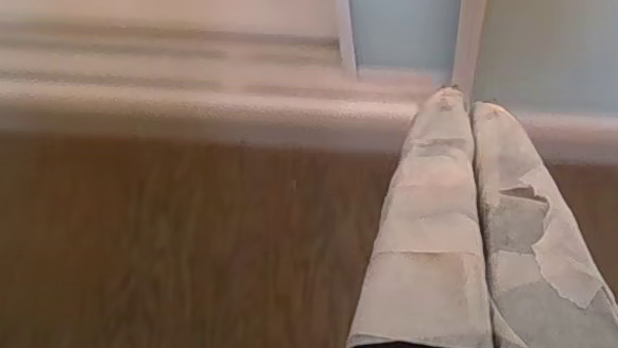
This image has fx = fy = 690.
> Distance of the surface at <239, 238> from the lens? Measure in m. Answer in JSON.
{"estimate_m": 0.778}
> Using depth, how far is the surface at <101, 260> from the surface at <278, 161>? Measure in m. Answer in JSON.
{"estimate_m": 0.221}
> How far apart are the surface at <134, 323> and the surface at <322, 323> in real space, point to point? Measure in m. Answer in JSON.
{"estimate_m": 0.198}
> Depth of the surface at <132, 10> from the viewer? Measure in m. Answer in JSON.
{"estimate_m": 0.825}
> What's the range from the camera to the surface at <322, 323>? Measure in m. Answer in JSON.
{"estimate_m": 0.730}
